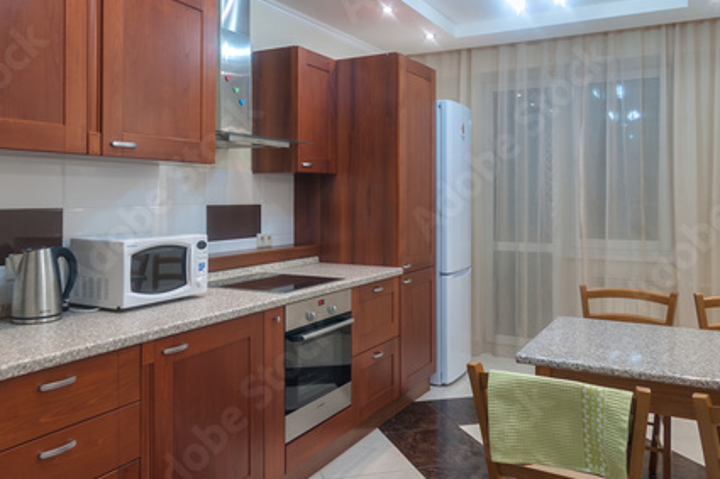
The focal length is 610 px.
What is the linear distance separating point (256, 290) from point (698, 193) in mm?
3396

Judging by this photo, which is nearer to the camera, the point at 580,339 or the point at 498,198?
the point at 580,339

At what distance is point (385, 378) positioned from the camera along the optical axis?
375 cm

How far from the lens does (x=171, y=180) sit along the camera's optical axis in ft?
9.97

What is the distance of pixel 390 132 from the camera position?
3.86m

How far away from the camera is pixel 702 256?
4.57 metres

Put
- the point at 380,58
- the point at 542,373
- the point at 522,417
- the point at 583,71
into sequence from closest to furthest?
the point at 522,417 < the point at 542,373 < the point at 380,58 < the point at 583,71

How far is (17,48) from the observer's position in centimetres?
190

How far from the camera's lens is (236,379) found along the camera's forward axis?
2.48 metres

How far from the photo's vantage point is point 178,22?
98.7 inches

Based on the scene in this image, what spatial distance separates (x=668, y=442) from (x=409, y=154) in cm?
216

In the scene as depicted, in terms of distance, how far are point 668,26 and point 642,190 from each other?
1.24 m

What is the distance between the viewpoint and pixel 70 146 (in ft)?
6.82

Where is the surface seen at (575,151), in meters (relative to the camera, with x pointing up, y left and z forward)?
(0.73, -1.68, 4.89)

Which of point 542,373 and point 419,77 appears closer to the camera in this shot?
point 542,373

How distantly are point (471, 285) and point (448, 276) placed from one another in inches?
37.1

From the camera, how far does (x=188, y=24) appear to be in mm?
2564

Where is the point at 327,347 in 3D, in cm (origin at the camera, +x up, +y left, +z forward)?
(-53, 18, 313)

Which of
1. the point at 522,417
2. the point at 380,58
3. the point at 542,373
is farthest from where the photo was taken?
the point at 380,58

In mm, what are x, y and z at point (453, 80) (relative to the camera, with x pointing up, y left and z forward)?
(1436, -797, 5313)

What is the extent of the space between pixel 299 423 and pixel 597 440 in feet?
5.35

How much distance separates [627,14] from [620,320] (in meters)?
2.52

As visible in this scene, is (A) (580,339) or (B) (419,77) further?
(B) (419,77)
